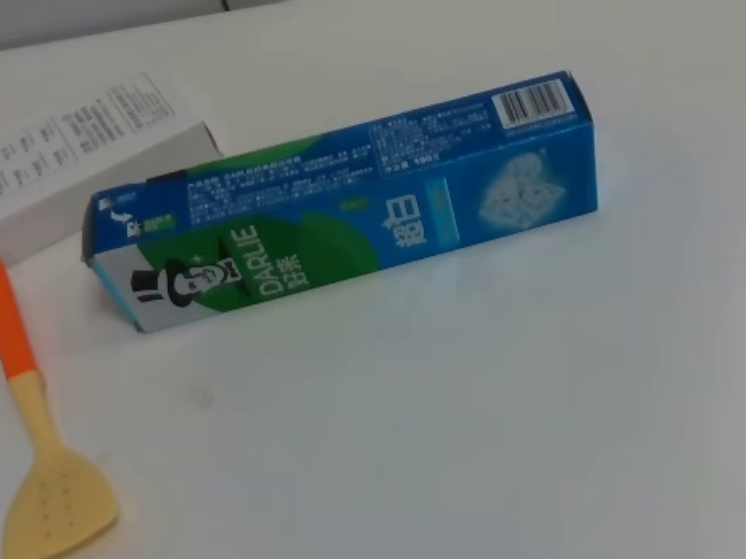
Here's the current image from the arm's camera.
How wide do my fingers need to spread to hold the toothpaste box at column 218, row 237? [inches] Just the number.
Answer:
2.6
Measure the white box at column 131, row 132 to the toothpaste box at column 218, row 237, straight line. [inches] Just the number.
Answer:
5.6
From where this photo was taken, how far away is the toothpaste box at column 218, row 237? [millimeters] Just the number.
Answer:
425
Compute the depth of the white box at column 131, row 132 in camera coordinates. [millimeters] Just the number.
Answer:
524
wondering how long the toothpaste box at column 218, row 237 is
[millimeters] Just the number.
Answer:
227
